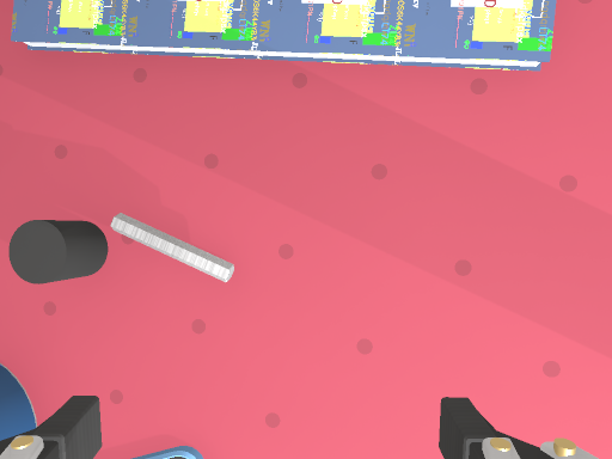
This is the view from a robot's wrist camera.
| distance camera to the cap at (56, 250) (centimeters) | 19.6 |
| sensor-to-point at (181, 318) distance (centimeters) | 22.0 |
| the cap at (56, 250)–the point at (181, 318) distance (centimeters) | 6.3 |
